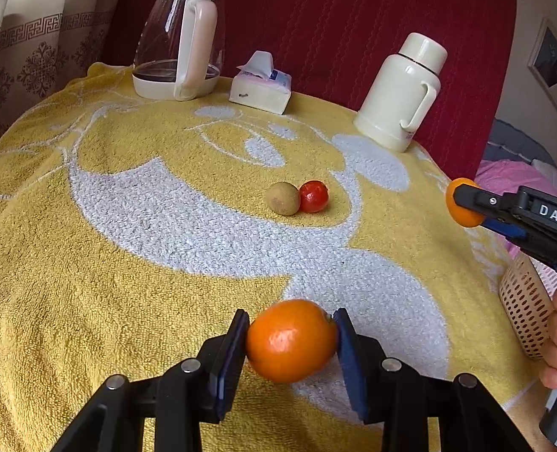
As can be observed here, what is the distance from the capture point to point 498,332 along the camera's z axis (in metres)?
0.190

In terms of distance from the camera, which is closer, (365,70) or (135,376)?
(135,376)

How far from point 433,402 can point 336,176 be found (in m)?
0.268

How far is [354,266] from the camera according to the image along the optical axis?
0.201 metres

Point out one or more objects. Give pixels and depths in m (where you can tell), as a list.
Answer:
- kiwi (283,198): 0.208 m
- red tomato (314,196): 0.220 m
- cream thermos (404,92): 0.390 m
- tissue pack (261,88): 0.371 m
- glass kettle (181,40)

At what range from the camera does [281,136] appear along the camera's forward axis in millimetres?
317

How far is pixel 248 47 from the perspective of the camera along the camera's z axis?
2.505 feet

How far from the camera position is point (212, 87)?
38.8cm

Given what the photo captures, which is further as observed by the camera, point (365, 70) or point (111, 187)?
point (365, 70)

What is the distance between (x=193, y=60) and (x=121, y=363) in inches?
13.06

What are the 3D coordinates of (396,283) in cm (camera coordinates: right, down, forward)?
(10.0, 4.7, 20.0)

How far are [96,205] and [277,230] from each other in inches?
5.83

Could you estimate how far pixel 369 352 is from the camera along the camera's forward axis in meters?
0.079

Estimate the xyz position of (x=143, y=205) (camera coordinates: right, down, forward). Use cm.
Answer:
(-10.5, -1.7, 18.3)

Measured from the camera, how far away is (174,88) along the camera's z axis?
328 millimetres

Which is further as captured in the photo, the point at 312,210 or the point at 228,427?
the point at 312,210

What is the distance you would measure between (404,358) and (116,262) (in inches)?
8.01

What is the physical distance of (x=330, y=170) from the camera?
0.305m
